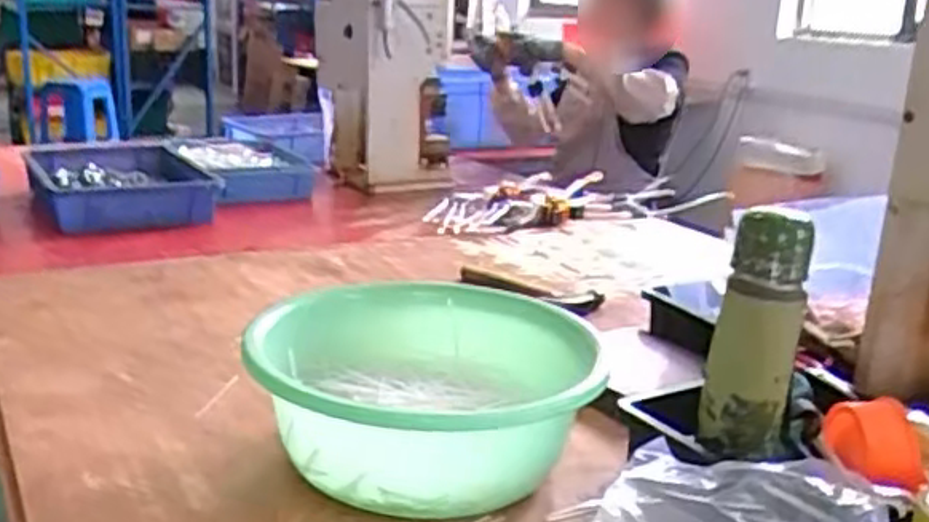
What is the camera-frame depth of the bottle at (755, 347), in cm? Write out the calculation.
Opposite edges: (776, 207), (736, 459)
Actual size across the view ≈ 21.6 cm
Size in pixels = √((776 − 736)² + (459 − 207)²) = 255 px
Focal length ≈ 950 px
Distance = focal length × actual size ÷ size in pixels = 950 × 21.6 ÷ 255 = 80.5 cm
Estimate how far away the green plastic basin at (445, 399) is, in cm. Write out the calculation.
Opposite edges: (242, 363), (608, 363)
Actual size across the view ≈ 32.7 cm
Size in pixels = 608 − 242 = 366 px
Distance = focal length × actual size ÷ size in pixels = 950 × 32.7 ÷ 366 = 84.9 cm
